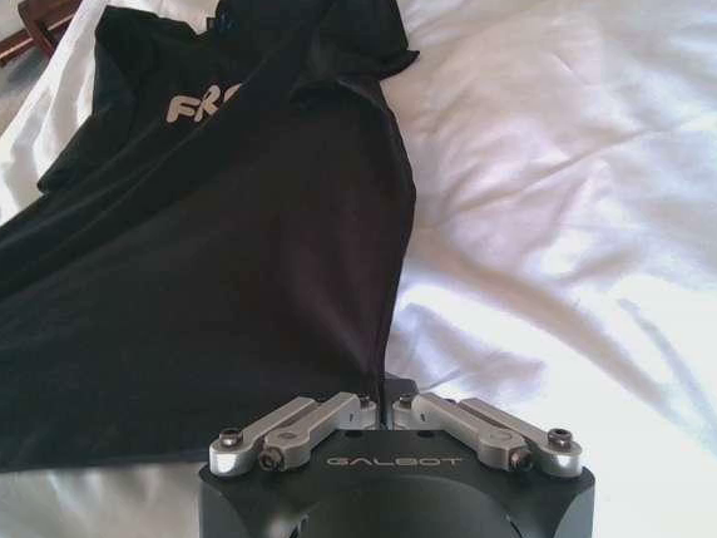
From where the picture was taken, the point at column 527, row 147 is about 34.6 centimeters away.
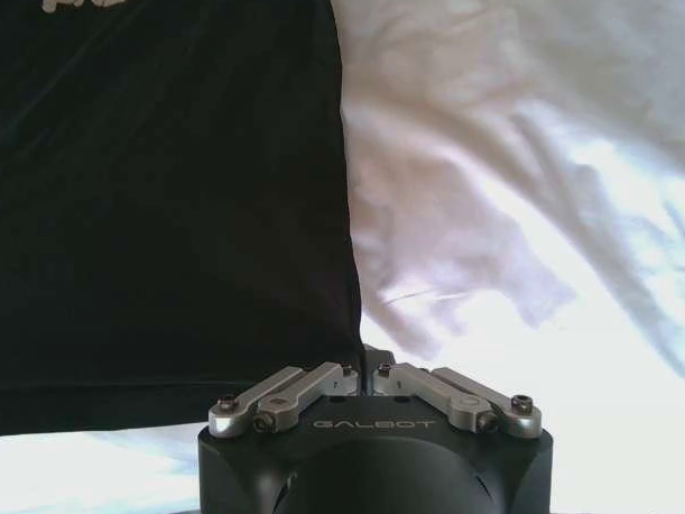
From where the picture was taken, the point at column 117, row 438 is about 31.0 centimeters away.
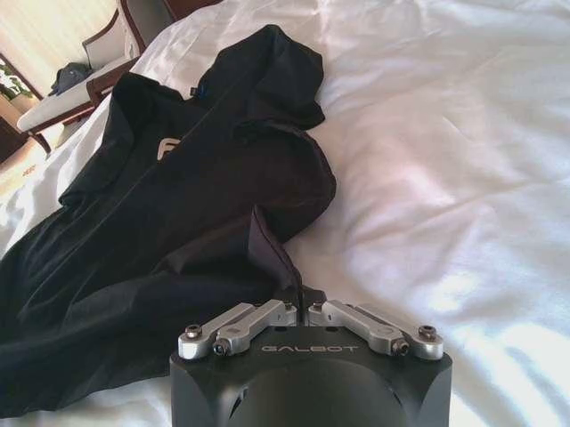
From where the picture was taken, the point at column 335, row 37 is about 59.3 centimeters away.
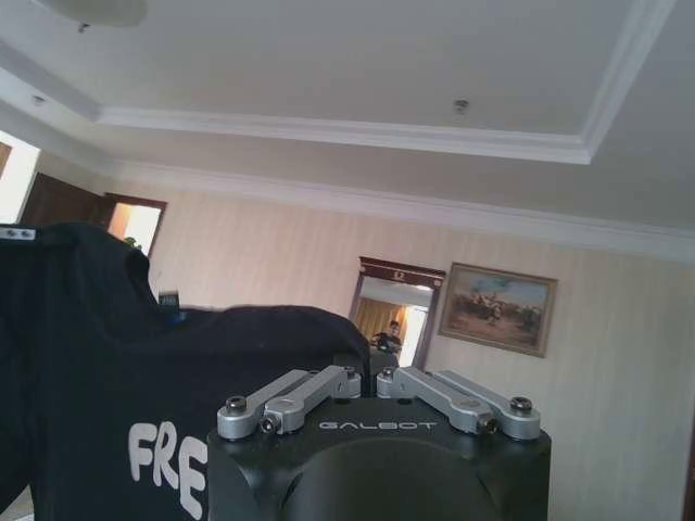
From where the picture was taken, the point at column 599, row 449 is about 288.7 centimeters away.
